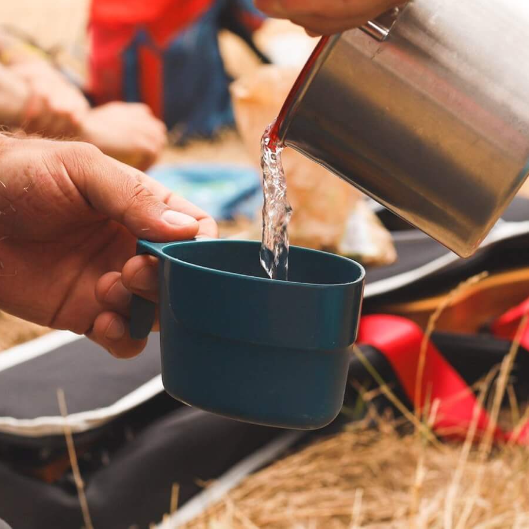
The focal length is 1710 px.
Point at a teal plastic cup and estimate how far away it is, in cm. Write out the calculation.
Location: (253, 330)
Opposite edges: (135, 297), (350, 361)
Size in the image = √((350 − 135)² + (361 − 297)²) = 224 px
True size ≈ 10.9 cm
Depth = focal length × true size / size in the image = 1710 × 10.9 / 224 = 83.2 cm
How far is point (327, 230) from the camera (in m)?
1.376
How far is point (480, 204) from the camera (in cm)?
84.0
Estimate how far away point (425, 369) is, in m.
1.358
